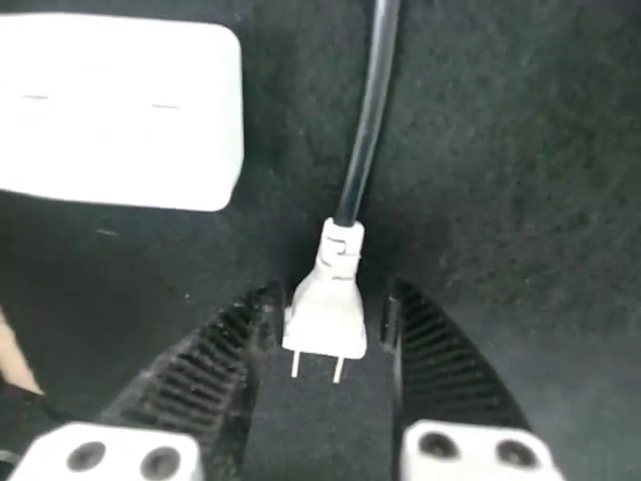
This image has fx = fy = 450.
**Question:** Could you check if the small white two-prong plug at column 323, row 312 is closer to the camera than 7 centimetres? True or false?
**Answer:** False.

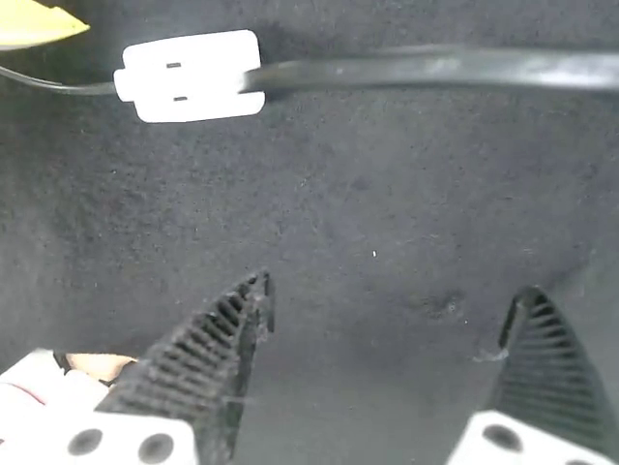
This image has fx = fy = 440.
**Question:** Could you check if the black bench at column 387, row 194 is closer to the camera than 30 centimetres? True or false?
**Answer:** True.

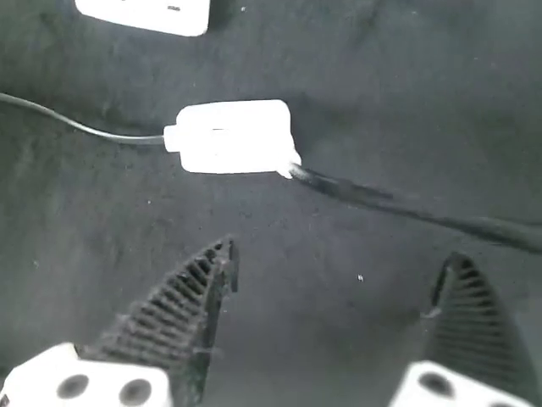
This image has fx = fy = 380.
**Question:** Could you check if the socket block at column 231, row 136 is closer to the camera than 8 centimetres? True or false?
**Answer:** False.

